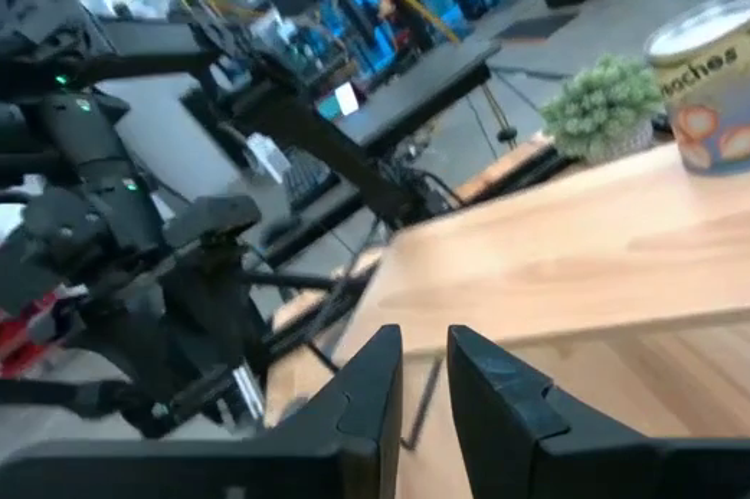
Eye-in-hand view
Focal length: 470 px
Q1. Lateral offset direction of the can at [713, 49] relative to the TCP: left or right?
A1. The answer is right.

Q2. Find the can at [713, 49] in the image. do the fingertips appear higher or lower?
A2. In the image, the fingertips appear lower than the can at [713, 49].

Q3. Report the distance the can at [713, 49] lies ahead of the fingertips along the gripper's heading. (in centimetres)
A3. The can at [713, 49]: 21.1 cm.

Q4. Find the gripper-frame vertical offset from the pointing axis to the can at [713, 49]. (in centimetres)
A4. Go 7.8 cm up.

